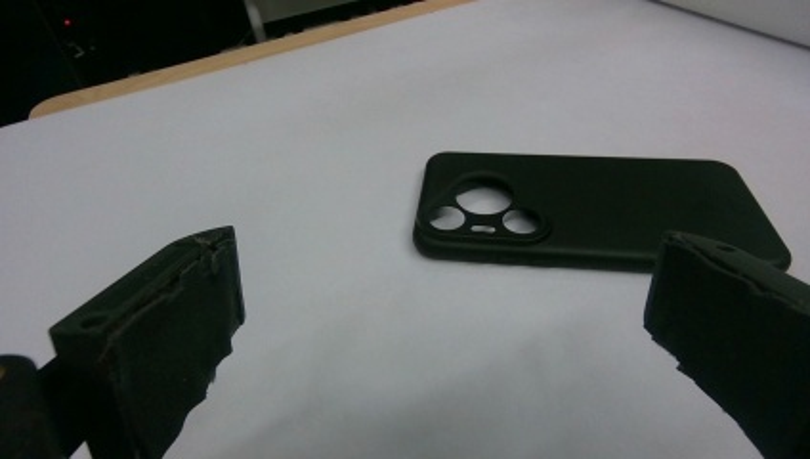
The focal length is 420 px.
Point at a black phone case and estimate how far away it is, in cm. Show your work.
Pixel: (593, 215)
Opposite edges: (419, 207), (767, 218)
Size in pixels = √((767 - 419)² + (218 - 207)²) = 348 px
True size ≈ 16.2 cm
Depth = focal length × true size / size in pixels = 420 × 16.2 / 348 = 19.6 cm
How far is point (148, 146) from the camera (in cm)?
29.6
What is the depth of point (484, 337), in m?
0.171
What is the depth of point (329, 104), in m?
0.317
